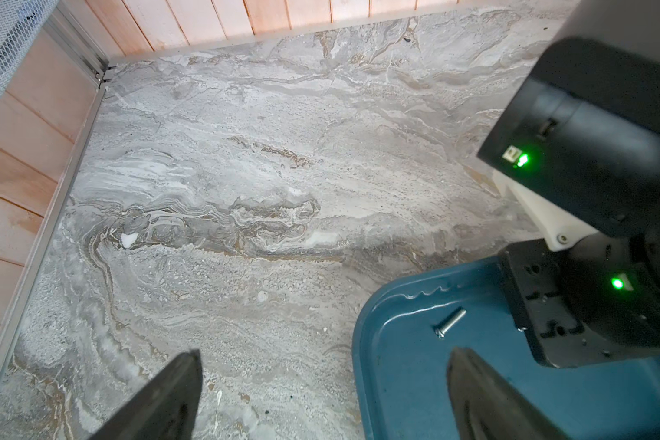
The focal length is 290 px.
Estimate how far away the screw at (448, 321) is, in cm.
25.9
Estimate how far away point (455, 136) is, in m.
0.343
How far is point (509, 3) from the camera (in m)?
0.429
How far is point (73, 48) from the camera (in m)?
0.477
